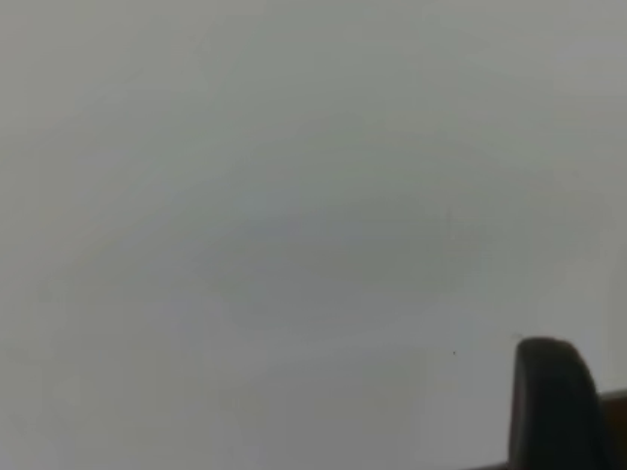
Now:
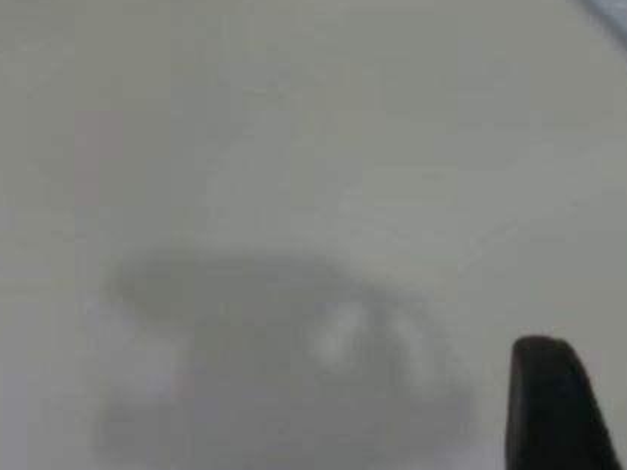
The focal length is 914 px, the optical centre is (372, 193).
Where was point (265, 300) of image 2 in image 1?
[373, 123]
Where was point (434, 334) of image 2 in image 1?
[505, 165]
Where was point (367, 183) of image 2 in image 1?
[465, 55]
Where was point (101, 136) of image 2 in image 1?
[274, 5]
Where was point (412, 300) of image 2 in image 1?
[489, 138]
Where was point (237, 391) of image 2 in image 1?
[340, 183]
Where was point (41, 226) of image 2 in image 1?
[220, 55]
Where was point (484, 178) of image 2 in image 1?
[559, 62]
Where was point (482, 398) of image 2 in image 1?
[539, 217]
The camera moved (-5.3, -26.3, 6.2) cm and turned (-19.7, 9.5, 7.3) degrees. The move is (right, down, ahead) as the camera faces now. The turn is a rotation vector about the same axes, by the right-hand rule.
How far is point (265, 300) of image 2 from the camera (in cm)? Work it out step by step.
Match in image 1: (373, 123)
Lens distortion: small
With the camera's turn undone = (373, 123) rotated by (19.7, -9.5, -7.3) degrees = (180, -208)
Shift in y = -208 - 300 = -508 px
Pixels from centre = -208 - 193 = -401 px
Depth = (focal length * move down - pixels from centre * move ahead) / shift = (914 * (-26.3) - (-401) * 6.2) / (-508) = (-24038.2 - (-2486.2)) / (-508) = -21552 / (-508) = 42.4 cm
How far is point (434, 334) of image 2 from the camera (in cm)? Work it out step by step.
Match in image 1: (505, 165)
Lens distortion: small
With the camera's turn undone = (505, 165) rotated by (19.7, -9.5, -7.3) degrees = (330, -172)
Shift in y = -172 - 334 = -506 px
Pixels from centre = -172 - 193 = -365 px
Depth = (focal length * move down - pixels from centre * move ahead) / shift = (914 * (-26.3) - (-365) * 6.2) / (-506) = (-24038.2 - (-2263)) / (-506) = -21775.2 / (-506) = 43.0 cm
